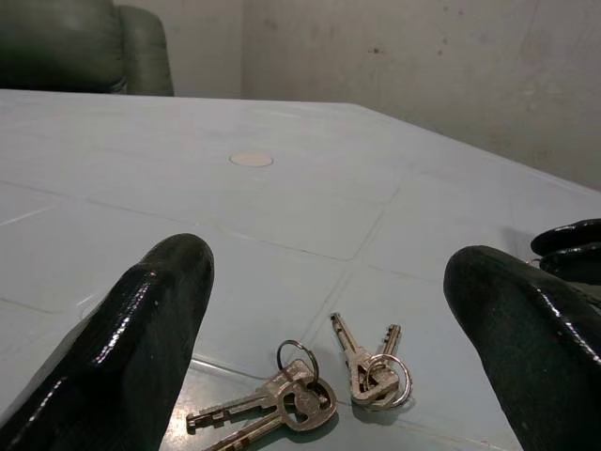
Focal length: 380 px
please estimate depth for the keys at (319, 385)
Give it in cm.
16.5 cm
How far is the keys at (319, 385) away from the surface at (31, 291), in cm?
16.2 cm
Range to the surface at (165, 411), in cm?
7.5 cm
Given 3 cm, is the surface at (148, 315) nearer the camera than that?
Nope
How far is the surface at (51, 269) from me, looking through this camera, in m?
0.221 m
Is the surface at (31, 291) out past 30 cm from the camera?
Nope
